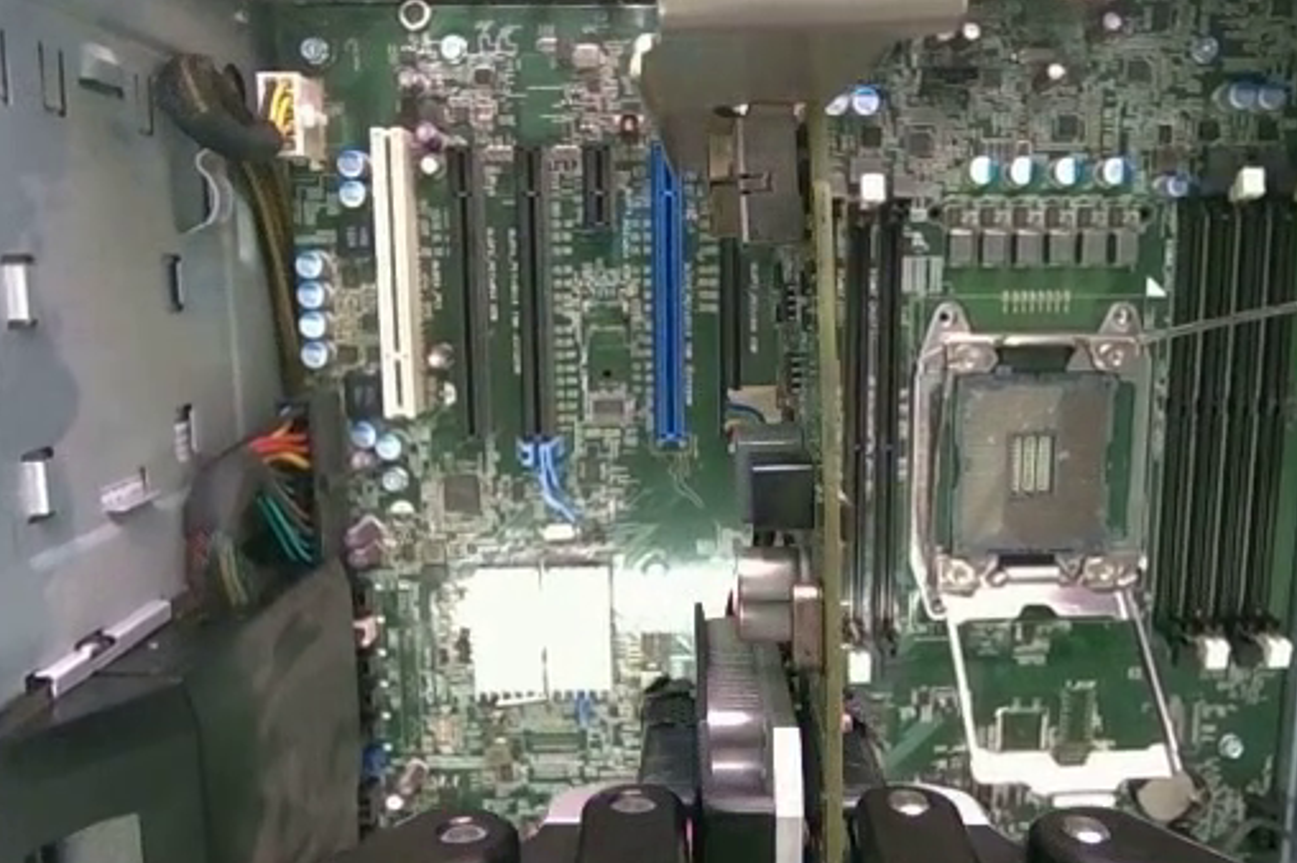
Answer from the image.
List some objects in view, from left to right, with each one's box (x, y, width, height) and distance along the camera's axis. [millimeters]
multicolored wire bundle: [153, 54, 151, 337]; 242 mm
multicolored wire bundle: [207, 534, 46, 74]; 252 mm
multicolored wire bundle: [248, 421, 69, 143]; 286 mm

